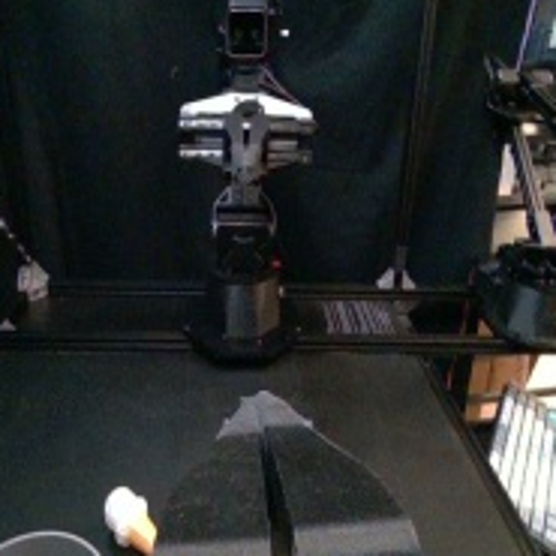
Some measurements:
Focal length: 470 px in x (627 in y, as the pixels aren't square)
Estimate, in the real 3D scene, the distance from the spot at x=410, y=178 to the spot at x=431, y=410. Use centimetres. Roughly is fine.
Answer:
44 cm
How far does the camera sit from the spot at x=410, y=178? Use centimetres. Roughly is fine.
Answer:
105 cm
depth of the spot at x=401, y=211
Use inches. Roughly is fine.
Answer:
42 in
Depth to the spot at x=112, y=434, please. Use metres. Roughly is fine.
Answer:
0.67 m
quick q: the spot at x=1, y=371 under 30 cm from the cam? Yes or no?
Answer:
no
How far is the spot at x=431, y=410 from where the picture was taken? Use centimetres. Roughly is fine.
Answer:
74 cm
